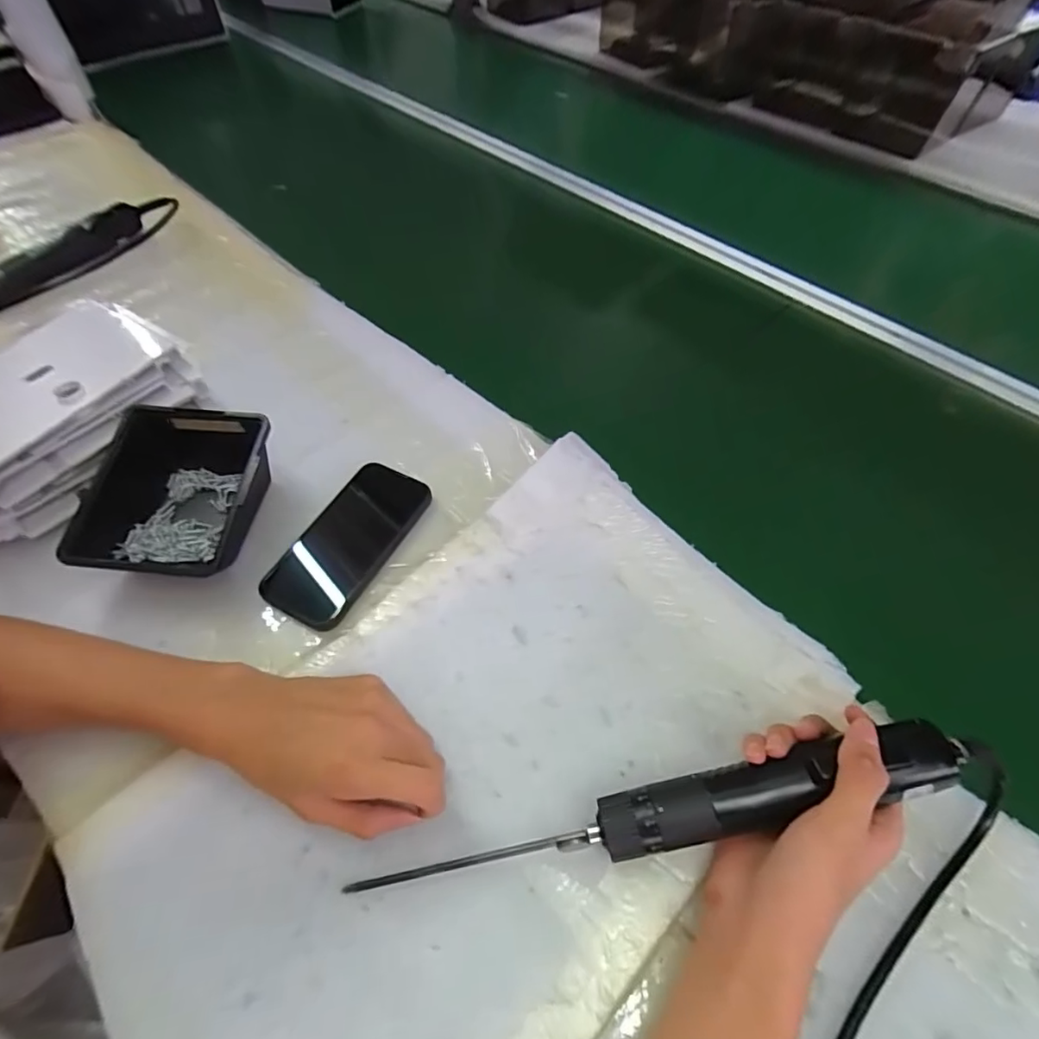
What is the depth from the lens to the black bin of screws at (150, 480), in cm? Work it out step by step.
Edge pixels: (82, 494), (266, 493)
Physical size across the view ~ 14.7 cm
Size in the image = sqrt((266 - 82)**2 + (494 - 493)**2) = 184 px
Focal length ~ 540 px
Depth = focal length * physical size / size in the image = 540 * 14.7 / 184 = 43.1 cm
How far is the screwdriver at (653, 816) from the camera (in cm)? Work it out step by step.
Edge pixels: (353, 891), (957, 741)
Physical size across the view ~ 35.6 cm
Size in the image = sqrt((957 - 353)**2 + (891 - 741)**2) = 622 px
Depth = focal length * physical size / size in the image = 540 * 35.6 / 622 = 30.9 cm
